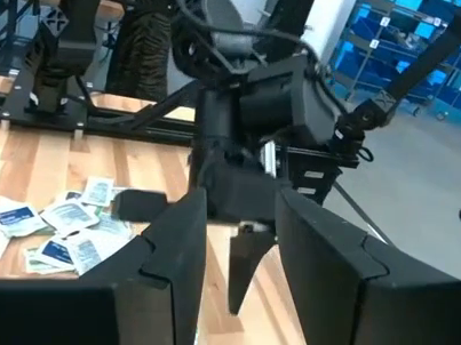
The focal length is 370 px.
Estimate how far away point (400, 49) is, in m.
4.268
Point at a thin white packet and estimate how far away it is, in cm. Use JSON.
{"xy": [15, 215], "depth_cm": 40.9}
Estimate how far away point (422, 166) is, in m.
3.447
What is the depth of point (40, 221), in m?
0.412
